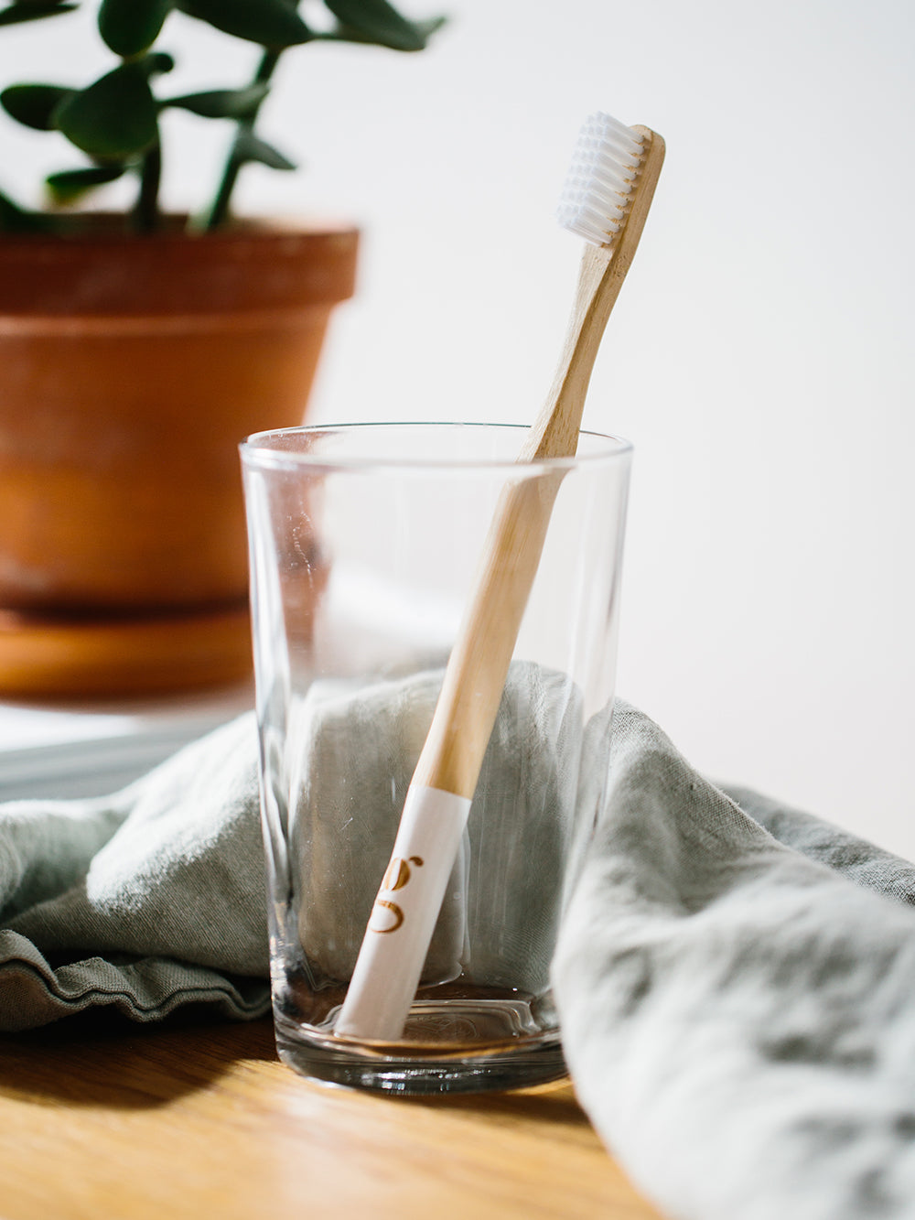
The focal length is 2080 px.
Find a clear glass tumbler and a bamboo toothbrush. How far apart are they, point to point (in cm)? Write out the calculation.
Clear glass tumbler: at (373, 717), depth ≈ 41.9 cm
Bamboo toothbrush: at (503, 589), depth ≈ 40.5 cm
Difference in the image plane ≈ 3.6 cm
Depth difference = 41.9 - 40.5 = 1.4 cm
Straight-line distance = sqrt(difference in the image plane^2 + depth difference^2) = sqrt(3.6^2 + 1.4^2) = 3.9 cm
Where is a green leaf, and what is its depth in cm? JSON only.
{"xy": [221, 102], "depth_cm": 63.6}
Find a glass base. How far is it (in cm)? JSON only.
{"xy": [431, 1052], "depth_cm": 41.3}
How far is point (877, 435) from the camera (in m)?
0.66
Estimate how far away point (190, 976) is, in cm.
46.1
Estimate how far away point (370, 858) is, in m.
0.42
